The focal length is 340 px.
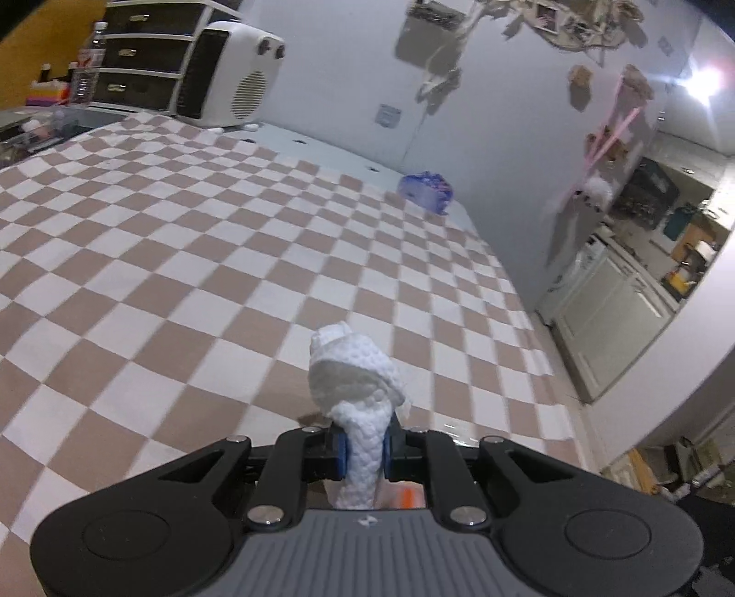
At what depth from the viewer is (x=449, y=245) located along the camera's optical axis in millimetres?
516

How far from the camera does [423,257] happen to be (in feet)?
1.430

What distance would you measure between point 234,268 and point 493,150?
2.524 feet

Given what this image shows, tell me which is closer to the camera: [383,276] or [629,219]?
[383,276]

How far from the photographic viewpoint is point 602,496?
0.056 m

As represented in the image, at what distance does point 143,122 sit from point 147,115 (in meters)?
0.038

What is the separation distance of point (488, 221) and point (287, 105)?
0.620 meters

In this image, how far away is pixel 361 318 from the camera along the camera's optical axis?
288 mm

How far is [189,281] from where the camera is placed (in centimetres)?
23.2

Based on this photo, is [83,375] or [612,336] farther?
[612,336]

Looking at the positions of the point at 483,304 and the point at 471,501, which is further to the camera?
the point at 483,304

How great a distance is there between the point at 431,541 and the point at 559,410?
0.302 metres

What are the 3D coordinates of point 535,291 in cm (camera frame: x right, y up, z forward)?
(53.1, 13.8, 98.3)

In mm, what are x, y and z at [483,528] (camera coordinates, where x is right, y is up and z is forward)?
(23, -37, 56)

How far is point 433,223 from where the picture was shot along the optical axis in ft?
1.831

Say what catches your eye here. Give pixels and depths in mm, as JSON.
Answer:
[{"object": "blue crumpled wrapper", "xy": [426, 190], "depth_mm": 577}, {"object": "checkered tablecloth", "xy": [184, 275], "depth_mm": 234}, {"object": "crumpled white paper towel", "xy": [354, 381], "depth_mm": 114}]

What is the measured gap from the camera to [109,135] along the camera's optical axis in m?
0.354

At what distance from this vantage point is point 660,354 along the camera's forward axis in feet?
4.411
